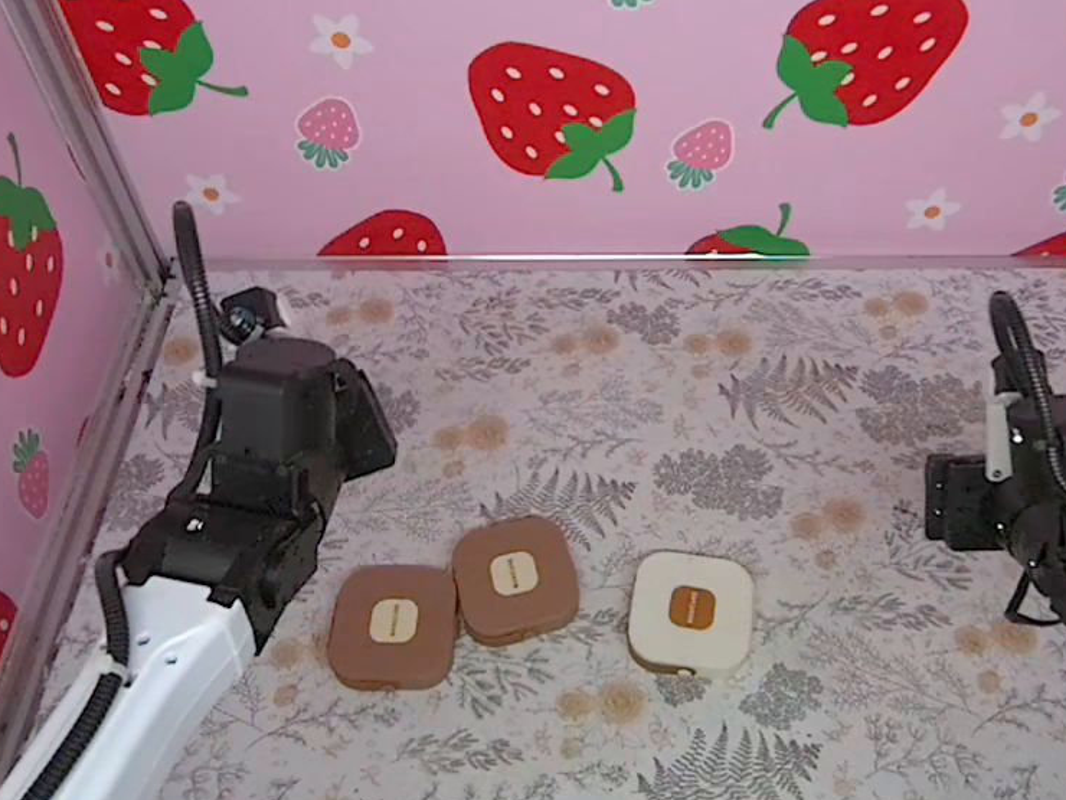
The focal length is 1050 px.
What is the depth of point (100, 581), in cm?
52.4
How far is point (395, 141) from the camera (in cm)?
114.4
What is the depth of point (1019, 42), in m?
1.052
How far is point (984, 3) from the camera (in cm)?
103.0
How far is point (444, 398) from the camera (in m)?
1.115
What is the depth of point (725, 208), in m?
1.207
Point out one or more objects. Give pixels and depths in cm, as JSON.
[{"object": "cream case lid", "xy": [693, 611], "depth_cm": 92.6}]
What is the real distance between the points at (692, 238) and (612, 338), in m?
0.178
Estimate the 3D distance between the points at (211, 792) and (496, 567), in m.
0.294
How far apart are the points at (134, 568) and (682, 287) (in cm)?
77.8
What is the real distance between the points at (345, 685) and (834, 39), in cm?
76.7
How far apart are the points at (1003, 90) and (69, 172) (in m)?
0.985
